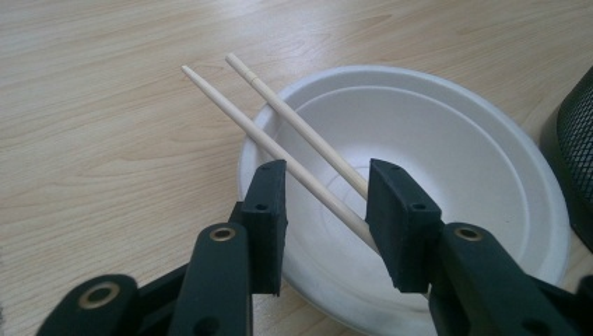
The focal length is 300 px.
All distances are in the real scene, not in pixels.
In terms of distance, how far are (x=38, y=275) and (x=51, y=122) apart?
103 millimetres

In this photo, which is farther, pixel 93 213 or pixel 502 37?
pixel 502 37

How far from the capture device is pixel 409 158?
0.18 metres

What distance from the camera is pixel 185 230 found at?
159 mm

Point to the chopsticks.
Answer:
(316, 140)

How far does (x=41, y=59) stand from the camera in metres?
0.23

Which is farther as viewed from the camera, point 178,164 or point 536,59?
point 536,59

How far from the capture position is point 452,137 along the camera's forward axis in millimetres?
163

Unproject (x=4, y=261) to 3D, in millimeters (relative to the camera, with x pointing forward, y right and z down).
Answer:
(146, -141, 45)

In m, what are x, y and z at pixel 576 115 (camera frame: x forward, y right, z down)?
(0.174, 0.162, -0.030)

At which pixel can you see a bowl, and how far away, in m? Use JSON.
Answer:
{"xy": [434, 174], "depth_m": 0.172}

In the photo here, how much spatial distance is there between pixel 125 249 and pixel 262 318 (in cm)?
7.6

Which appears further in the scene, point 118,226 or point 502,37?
point 502,37

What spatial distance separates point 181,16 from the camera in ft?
0.90

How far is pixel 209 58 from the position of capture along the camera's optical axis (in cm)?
24.1

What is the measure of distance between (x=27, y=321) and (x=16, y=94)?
0.522 feet

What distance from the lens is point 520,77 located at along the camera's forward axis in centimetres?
24.8

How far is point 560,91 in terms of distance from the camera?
0.24 meters

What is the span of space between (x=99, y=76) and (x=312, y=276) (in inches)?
8.76
